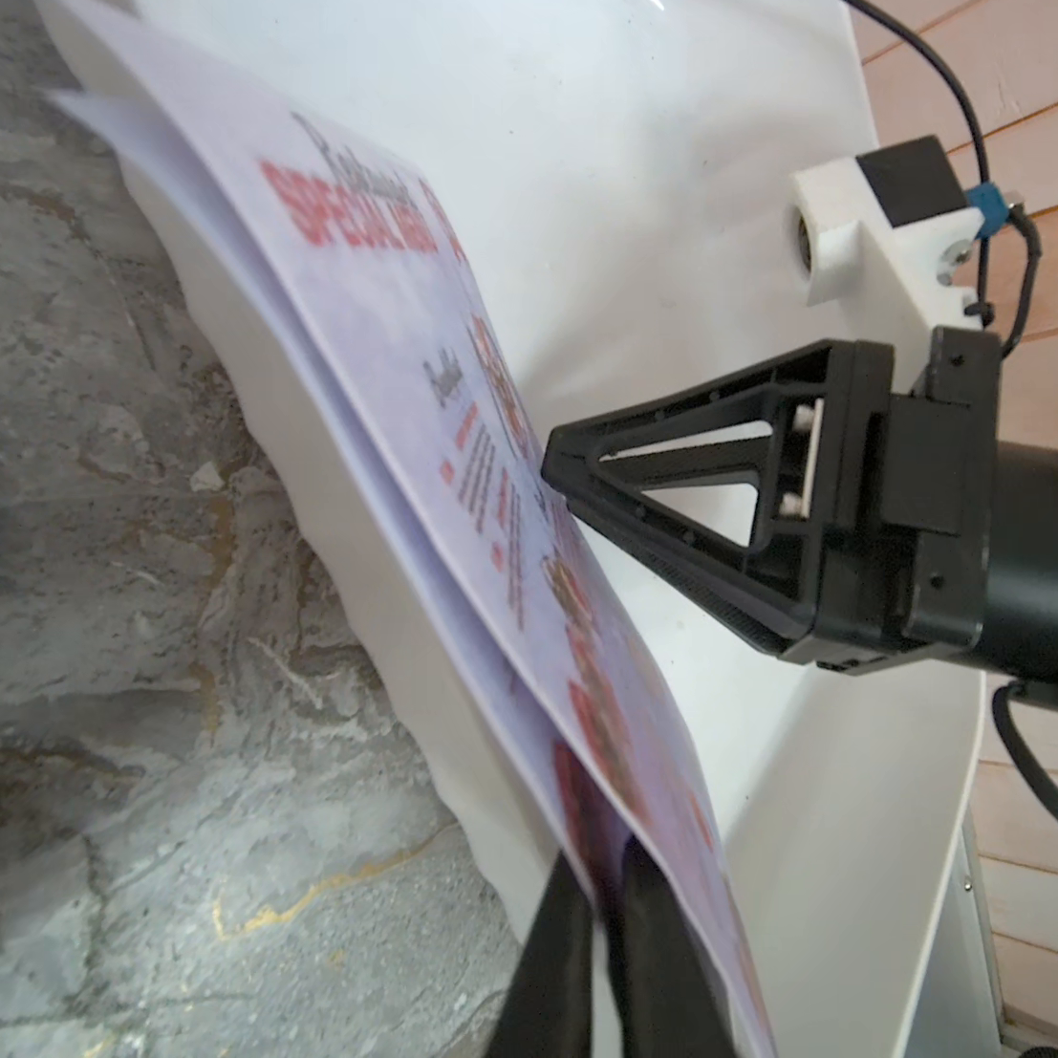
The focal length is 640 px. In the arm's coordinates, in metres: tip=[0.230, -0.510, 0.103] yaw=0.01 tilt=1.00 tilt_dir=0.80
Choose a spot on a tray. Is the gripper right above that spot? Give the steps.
Tray: at (602, 59)
Where the gripper would land: (342, 769)
Offset right in the picture ≈ 0.074 m
Offset up in the picture ≈ 0.219 m
Picture right, in the arm's axes = (cos(yaw), sin(yaw)) = (cos(0.01), sin(0.01)) = (1.000, 0.010)
Picture up, in the arm's axes = (-sin(yaw), cos(yaw)) = (-0.010, 1.000)
Move = offset right * picture right + offset up * picture up = 0.074 * (1.000, 0.010) + 0.219 * (-0.010, 1.000) = (0.072, 0.220) m
Target = tip + move = (0.230, -0.510) + (0.072, 0.220) = (0.302, -0.290) m
Distance to move = sqrt(0.072^2 + 0.220^2) = 0.231 m
Lined up (within 0.02 m)? 0.231 >= 0.02, so no
